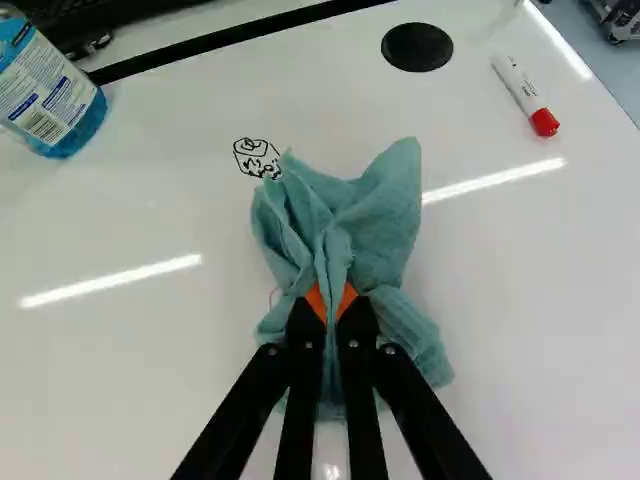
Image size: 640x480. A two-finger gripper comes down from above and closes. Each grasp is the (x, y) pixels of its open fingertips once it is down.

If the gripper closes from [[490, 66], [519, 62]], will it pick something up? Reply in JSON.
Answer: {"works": false, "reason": "off_balance"}

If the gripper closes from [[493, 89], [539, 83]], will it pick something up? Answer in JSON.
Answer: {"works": true}

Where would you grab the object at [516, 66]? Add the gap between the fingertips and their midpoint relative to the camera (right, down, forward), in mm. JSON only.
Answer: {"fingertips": [[497, 92], [542, 92]], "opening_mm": 52, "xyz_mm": [219, -180, 264]}

